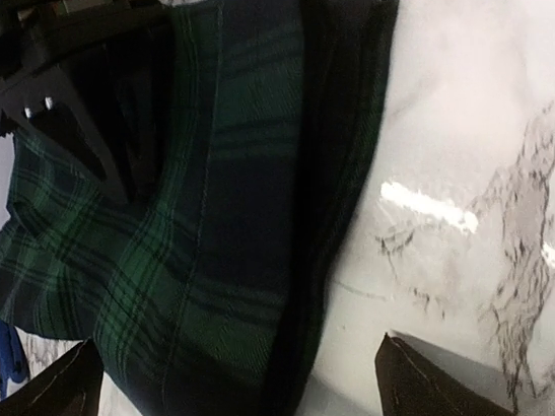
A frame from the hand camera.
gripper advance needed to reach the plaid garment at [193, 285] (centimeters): 3
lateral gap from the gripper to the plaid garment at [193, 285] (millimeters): 17 left
